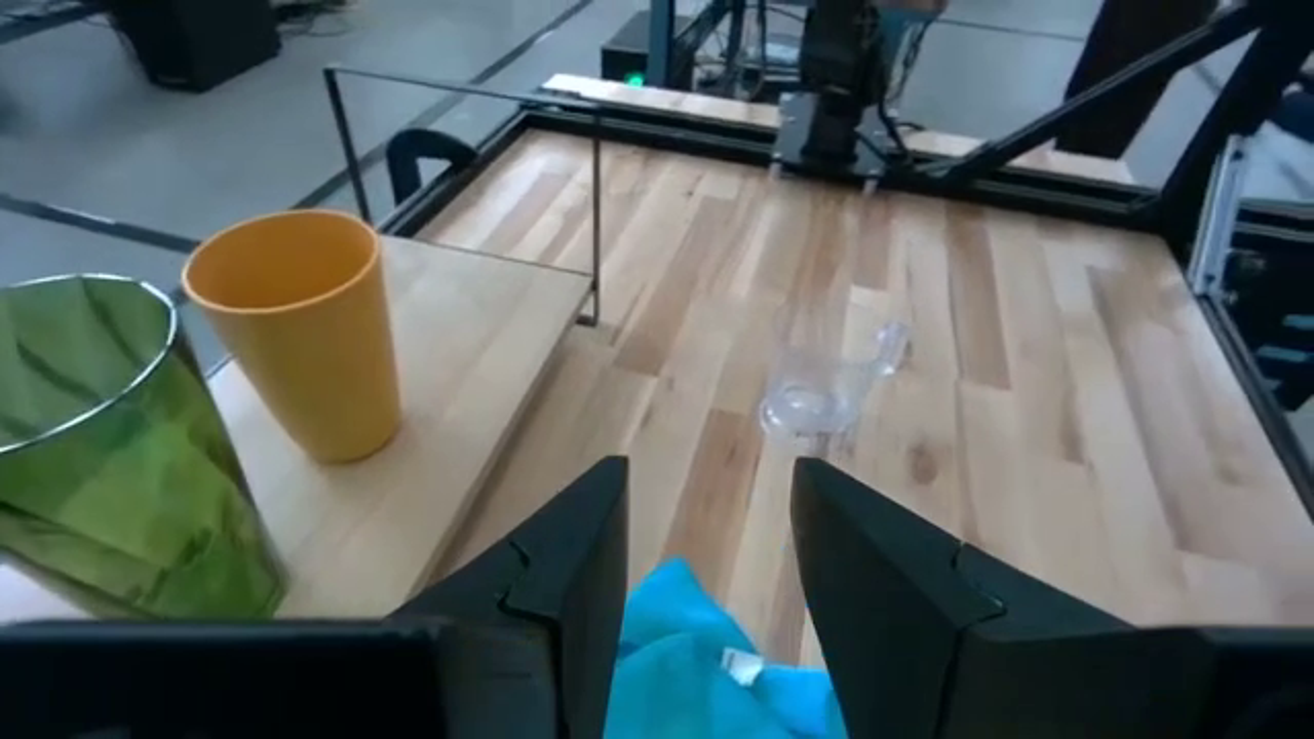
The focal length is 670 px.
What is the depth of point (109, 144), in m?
2.634
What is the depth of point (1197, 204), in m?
0.681
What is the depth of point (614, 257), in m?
0.636
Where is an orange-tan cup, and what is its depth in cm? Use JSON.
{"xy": [284, 276], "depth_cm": 34.8}
